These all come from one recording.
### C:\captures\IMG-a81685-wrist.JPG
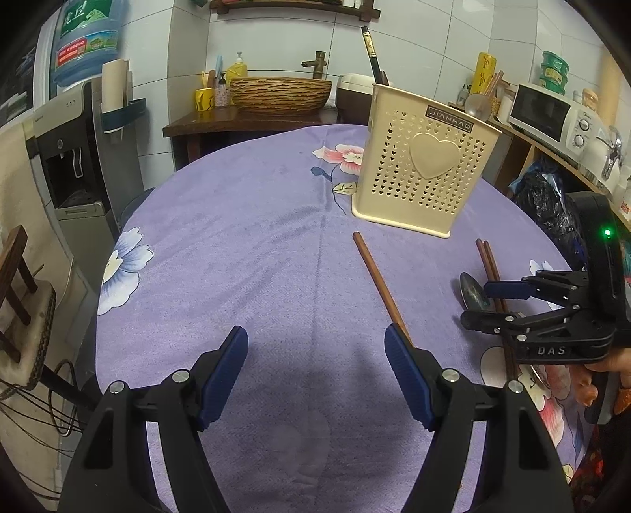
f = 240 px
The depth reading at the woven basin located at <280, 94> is 24.6 inches.
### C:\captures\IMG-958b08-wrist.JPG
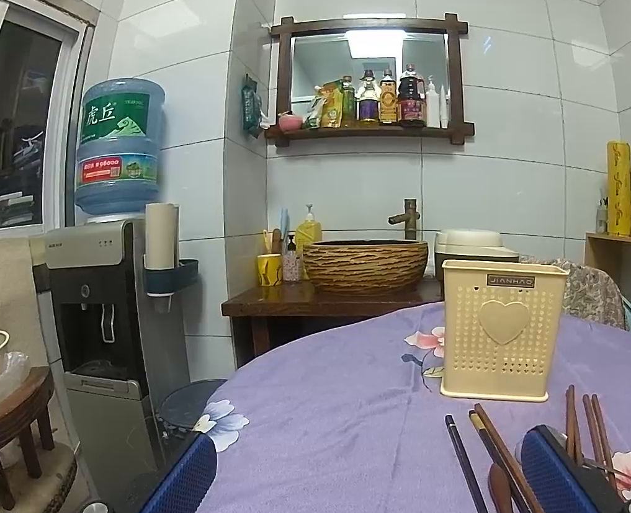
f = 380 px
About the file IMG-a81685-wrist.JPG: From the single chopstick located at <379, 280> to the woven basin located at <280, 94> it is 28.1 inches.
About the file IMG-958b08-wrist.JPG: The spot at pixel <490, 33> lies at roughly 49.9 inches from the camera.
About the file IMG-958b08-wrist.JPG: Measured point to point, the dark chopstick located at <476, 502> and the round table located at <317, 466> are 5.4 inches apart.
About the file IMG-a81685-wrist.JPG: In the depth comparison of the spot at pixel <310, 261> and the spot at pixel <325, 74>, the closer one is the spot at pixel <310, 261>.
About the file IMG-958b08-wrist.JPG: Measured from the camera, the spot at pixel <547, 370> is 14.0 inches away.
